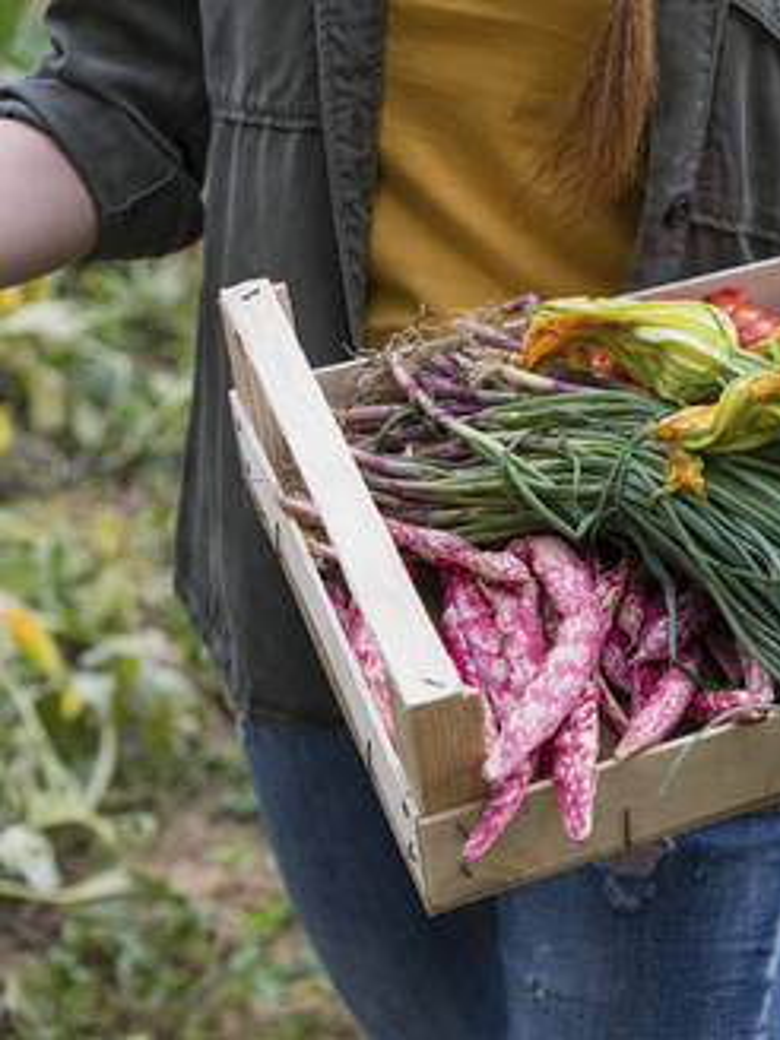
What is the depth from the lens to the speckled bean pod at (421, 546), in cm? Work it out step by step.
Opposite edges: (281, 504), (532, 575)
Physical size parallel to the image plane ≈ 12.3 cm
Size in the image = sqrt((532 - 281)^2 + (575 - 504)^2) = 261 px
Focal length ≈ 3570 px
Depth = focal length * physical size / size in the image = 3570 * 12.3 / 261 = 168.2 cm
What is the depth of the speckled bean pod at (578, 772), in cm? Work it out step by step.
Opposite edges: (588, 686), (582, 840)
Physical size parallel to the image plane ≈ 6.9 cm
Size in the image = sqrt((588 - 582)^2 + (840 - 686)^2) = 154 px
Depth = focal length * physical size / size in the image = 3570 * 6.9 / 154 = 160.0 cm
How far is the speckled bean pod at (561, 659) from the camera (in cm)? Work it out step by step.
Opposite edges: (553, 537), (506, 779)
Physical size parallel to the image plane ≈ 11.3 cm
Size in the image = sqrt((553 - 506)^2 + (779 - 537)^2) = 247 px
Depth = focal length * physical size / size in the image = 3570 * 11.3 / 247 = 163.3 cm
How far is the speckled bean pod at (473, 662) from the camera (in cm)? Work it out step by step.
Opposite edges: (446, 570), (491, 740)
Physical size parallel to the image plane ≈ 8.2 cm
Size in the image = sqrt((491 - 446)^2 + (740 - 570)^2) = 176 px
Depth = focal length * physical size / size in the image = 3570 * 8.2 / 176 = 166.3 cm
